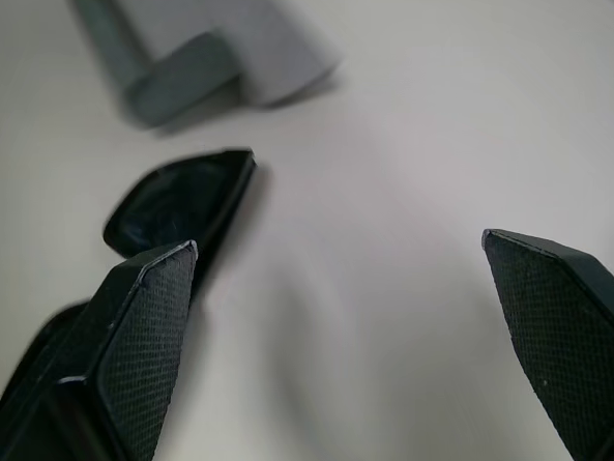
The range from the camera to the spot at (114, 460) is 6.1 cm.
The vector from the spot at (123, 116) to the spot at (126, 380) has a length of 18.5 cm.
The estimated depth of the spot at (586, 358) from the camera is 6.6 cm.
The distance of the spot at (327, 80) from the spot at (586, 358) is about 21.4 cm.
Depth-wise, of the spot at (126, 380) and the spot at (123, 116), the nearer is the spot at (126, 380).
